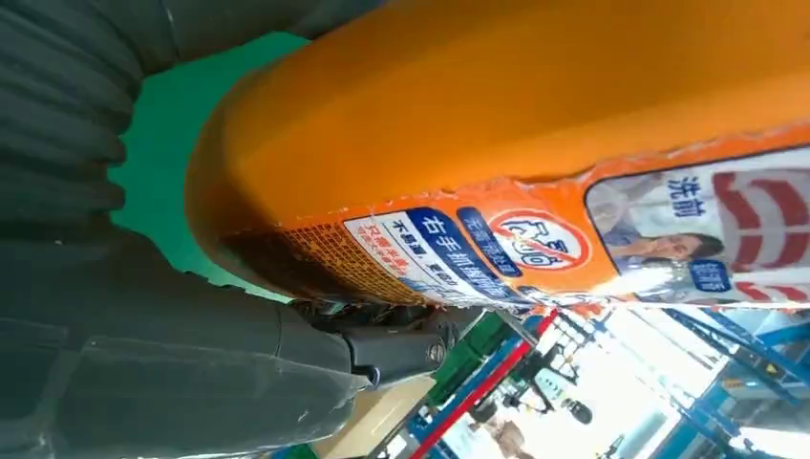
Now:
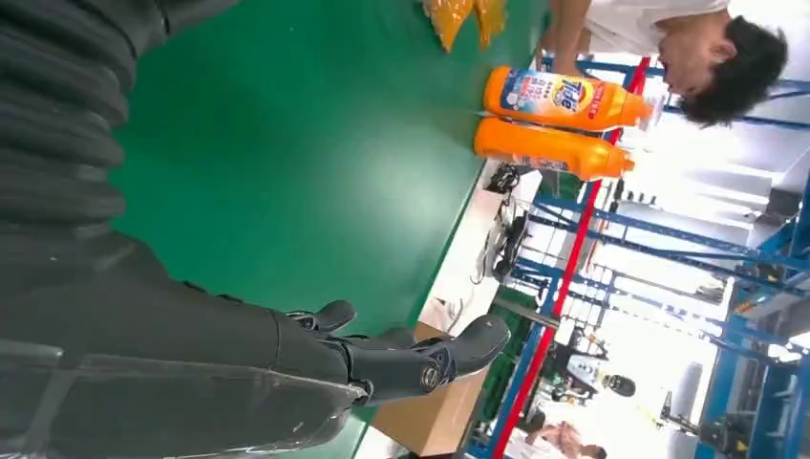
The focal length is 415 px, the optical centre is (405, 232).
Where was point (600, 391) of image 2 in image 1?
[556, 410]
